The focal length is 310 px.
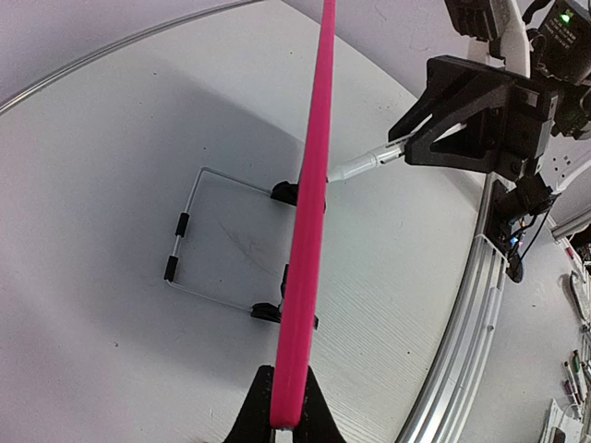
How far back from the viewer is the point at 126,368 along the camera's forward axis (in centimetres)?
26.0

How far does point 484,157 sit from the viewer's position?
0.178 meters

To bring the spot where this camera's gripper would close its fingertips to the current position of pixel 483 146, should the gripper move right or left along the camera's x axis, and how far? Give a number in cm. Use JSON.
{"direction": "right", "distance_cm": 12.9}

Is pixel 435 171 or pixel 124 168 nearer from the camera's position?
pixel 124 168

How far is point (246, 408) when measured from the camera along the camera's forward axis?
0.067 metres

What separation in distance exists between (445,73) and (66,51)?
562 mm

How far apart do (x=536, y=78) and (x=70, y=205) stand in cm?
46.9

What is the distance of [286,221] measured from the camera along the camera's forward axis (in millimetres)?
403

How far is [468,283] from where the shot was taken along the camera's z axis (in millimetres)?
461

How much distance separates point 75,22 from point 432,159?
555 millimetres

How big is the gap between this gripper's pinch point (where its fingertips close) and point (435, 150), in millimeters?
147

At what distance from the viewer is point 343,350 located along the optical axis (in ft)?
1.140

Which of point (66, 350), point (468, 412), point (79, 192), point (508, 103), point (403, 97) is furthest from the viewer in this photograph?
point (403, 97)

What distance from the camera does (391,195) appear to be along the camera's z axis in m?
0.493

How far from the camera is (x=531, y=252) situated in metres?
0.592

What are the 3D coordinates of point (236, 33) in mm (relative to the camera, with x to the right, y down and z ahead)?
(-104, -372, 565)

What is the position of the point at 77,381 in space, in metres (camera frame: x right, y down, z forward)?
(-0.209, 0.165, 0.234)

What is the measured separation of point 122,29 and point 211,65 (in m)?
0.202

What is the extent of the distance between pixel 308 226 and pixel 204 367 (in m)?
0.282

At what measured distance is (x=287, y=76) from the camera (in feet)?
1.794

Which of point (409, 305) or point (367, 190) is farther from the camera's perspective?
point (367, 190)

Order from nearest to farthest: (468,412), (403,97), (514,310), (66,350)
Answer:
1. (66,350)
2. (468,412)
3. (514,310)
4. (403,97)

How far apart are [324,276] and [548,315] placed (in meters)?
0.582

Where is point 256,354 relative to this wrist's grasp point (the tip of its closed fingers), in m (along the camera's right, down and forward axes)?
(-0.034, 0.097, 0.220)

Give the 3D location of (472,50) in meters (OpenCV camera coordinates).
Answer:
(0.134, -0.120, 0.180)

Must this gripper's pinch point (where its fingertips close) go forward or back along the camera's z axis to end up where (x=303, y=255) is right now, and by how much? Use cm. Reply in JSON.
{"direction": "back", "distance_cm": 2.8}

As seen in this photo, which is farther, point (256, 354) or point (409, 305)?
point (409, 305)
